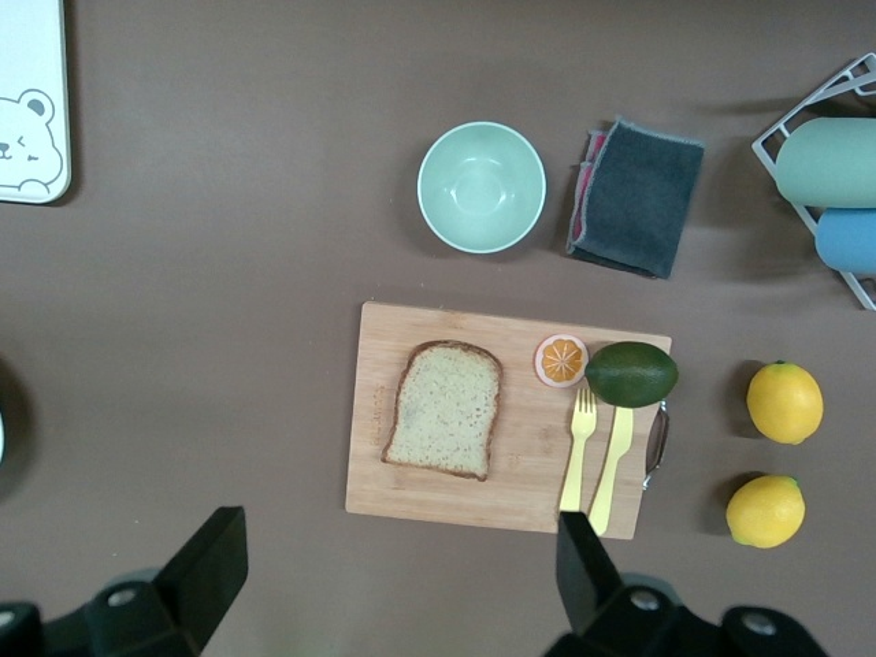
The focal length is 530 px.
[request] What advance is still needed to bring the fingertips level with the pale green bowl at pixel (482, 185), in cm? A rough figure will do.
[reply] 39 cm
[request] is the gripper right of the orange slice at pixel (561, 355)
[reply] No
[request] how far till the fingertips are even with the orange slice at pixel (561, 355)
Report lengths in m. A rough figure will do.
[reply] 0.39 m
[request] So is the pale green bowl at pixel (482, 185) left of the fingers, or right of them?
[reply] Right
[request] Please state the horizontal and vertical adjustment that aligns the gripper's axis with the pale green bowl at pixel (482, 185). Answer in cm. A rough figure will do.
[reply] 6 cm right and 16 cm up
